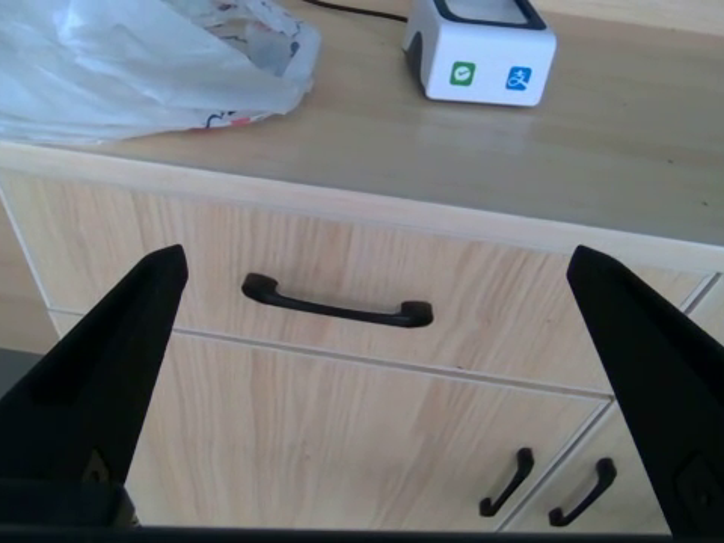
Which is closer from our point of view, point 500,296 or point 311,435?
point 500,296

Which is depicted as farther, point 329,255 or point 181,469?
point 181,469

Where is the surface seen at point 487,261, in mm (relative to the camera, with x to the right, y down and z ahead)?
(72, -5, 286)

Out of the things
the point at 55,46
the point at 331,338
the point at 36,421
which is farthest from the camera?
the point at 331,338

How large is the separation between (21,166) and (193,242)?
98mm

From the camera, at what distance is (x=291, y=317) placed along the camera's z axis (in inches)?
12.70

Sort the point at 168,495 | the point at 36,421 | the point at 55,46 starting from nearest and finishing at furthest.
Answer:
the point at 36,421 < the point at 55,46 < the point at 168,495

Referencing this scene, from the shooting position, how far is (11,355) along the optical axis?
1248 mm

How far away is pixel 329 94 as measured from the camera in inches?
14.78

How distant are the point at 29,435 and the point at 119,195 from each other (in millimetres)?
233

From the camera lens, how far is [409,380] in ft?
1.171

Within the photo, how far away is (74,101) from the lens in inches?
10.26

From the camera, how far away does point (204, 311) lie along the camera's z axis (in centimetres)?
32.6

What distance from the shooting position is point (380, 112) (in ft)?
1.192

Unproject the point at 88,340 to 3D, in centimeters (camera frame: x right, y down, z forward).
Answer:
(-5.0, 1.3, 9.0)

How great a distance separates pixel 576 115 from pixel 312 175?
0.232m

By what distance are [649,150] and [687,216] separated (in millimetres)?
85

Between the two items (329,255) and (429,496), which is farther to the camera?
(429,496)

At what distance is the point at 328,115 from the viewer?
351 millimetres

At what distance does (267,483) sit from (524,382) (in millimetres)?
284

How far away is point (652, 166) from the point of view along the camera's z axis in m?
0.354

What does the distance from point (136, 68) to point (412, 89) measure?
8.17 inches

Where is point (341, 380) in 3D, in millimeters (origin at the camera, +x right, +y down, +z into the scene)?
(-14, 80, 364)
